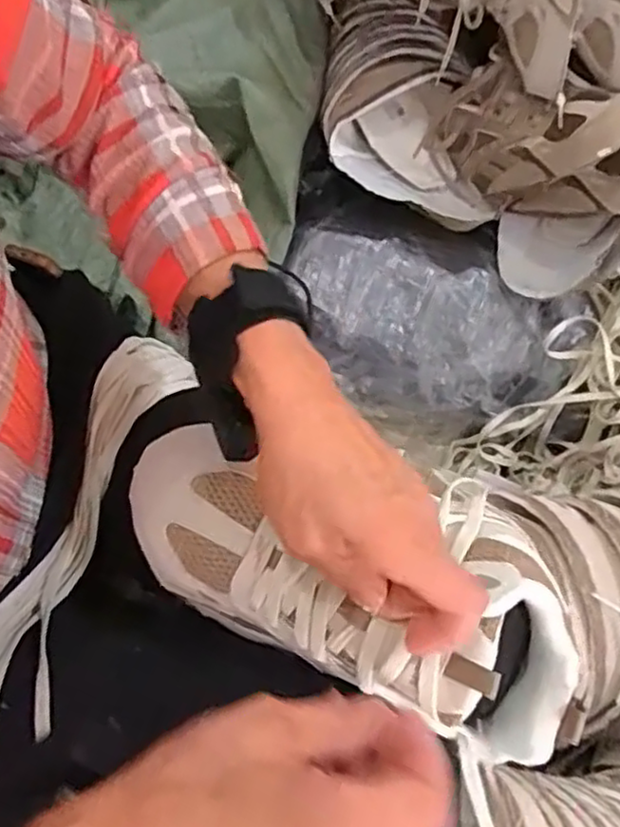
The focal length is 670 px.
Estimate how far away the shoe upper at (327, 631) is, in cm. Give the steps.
Opposite edges: (146, 449), (579, 673)
Actual size ≈ 25.5 cm
Size in pixels = √((579 - 146)² + (673 - 449)²) = 488 px
Distance from the camera = focal length · actual size / size in pixels = 670 · 25.5 / 488 = 35.0 cm
